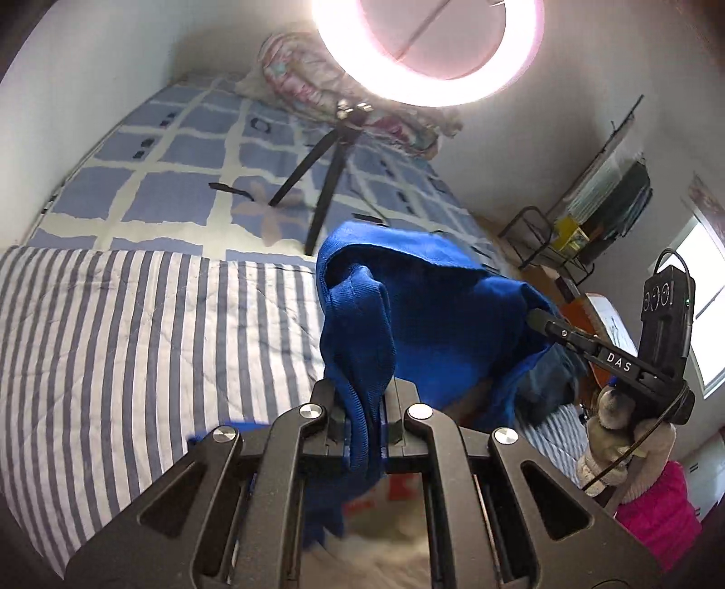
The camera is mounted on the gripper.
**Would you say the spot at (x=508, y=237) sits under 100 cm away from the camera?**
Nope

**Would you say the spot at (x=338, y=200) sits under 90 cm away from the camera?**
Yep

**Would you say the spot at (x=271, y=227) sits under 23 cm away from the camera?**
Nope

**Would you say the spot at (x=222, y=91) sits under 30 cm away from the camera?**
Nope

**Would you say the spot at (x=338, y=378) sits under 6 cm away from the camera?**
Nope

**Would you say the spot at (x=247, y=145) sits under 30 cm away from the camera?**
Nope

